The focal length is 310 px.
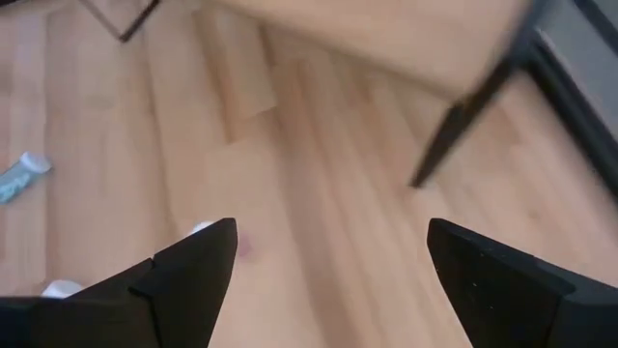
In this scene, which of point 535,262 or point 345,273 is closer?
point 535,262

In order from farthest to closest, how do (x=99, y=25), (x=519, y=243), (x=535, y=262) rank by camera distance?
(x=99, y=25) > (x=519, y=243) > (x=535, y=262)

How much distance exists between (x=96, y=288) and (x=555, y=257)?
322 mm

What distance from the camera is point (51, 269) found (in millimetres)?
314

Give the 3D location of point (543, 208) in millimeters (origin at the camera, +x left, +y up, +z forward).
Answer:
(-207, -29, 273)

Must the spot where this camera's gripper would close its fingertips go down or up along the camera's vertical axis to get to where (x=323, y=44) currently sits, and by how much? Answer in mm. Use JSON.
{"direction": "up", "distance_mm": 98}

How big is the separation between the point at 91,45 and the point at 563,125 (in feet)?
1.803

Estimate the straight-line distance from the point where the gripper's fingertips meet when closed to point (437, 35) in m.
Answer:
0.131

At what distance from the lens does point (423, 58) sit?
0.170 metres

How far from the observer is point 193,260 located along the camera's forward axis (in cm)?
7.5

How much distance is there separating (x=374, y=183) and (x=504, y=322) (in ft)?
0.753

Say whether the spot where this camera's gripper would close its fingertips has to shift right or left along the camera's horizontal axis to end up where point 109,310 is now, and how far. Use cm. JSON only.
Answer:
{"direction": "left", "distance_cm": 4.1}

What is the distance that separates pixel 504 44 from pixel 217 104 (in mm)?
276

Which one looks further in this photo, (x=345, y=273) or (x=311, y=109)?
(x=311, y=109)

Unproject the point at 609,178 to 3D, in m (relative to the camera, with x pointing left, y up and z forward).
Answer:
(-0.262, -0.003, 0.269)

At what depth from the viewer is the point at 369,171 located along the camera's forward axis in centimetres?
30.4

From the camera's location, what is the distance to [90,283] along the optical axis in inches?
11.98

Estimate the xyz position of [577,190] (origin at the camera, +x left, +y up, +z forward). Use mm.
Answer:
(-238, -14, 273)

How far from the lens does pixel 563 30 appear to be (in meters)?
0.309

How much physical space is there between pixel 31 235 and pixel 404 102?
0.415 meters

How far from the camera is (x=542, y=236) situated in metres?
0.266

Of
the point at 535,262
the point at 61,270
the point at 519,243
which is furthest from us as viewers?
the point at 61,270

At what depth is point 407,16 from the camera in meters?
0.180

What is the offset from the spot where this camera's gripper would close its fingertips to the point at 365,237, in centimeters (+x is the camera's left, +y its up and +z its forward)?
(-4.3, -3.8, 17.6)

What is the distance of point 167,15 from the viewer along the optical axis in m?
0.406

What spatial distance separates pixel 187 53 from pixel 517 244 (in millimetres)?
401
